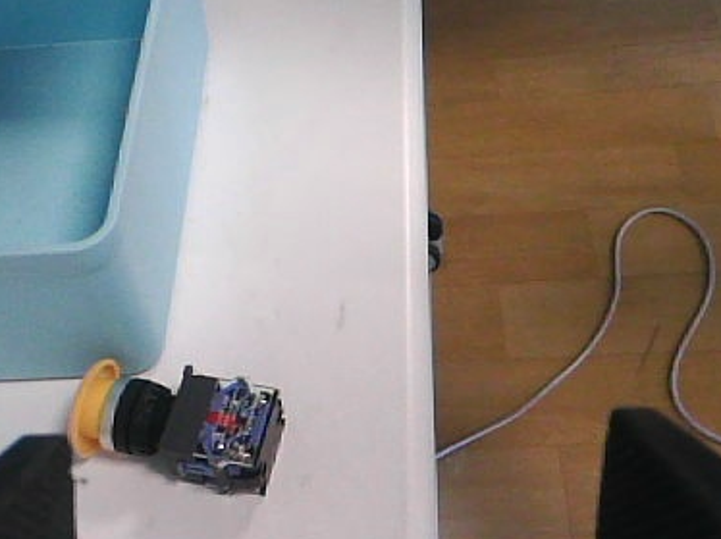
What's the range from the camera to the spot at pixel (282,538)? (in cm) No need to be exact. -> 37 centimeters
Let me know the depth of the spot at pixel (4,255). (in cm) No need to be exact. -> 33 centimeters
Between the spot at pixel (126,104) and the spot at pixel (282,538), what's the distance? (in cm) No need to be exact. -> 26 centimeters
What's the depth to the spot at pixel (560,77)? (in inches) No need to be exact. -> 64 inches
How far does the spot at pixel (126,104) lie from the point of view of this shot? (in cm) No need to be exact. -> 51 centimeters
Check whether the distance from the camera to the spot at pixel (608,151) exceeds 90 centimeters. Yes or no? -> yes
